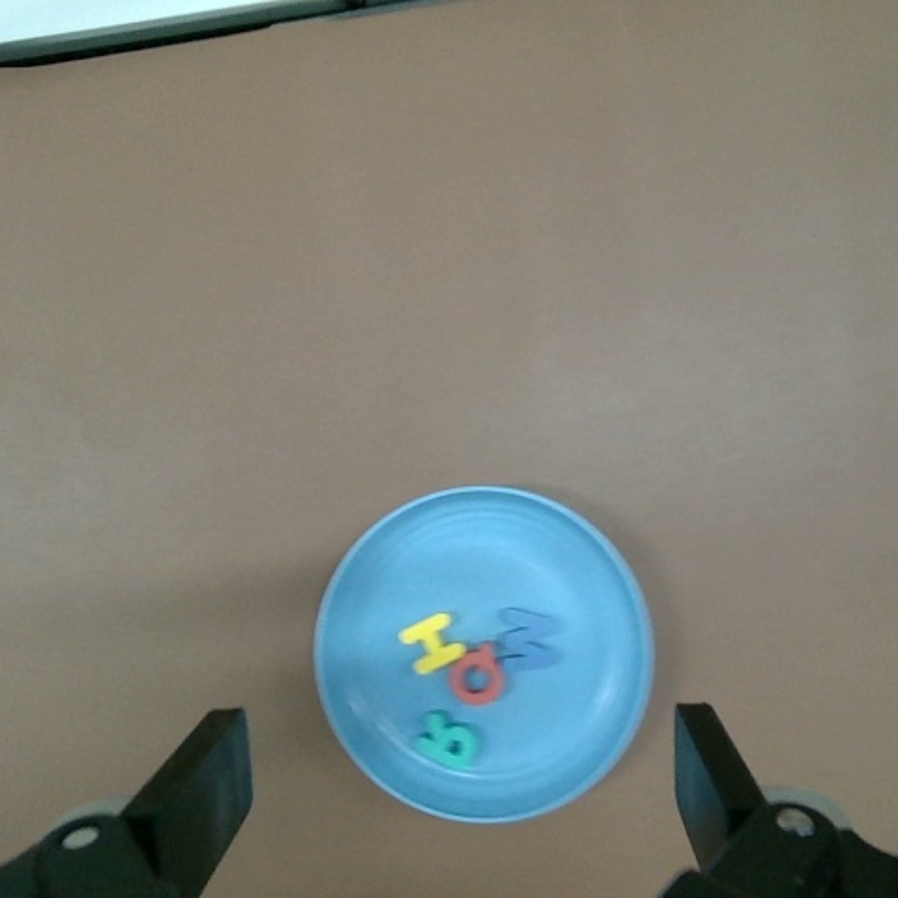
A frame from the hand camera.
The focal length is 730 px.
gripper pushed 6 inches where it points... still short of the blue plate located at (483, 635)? yep
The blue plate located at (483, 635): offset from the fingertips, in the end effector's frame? 0.1 inches left, 3.3 inches down, 10.7 inches forward
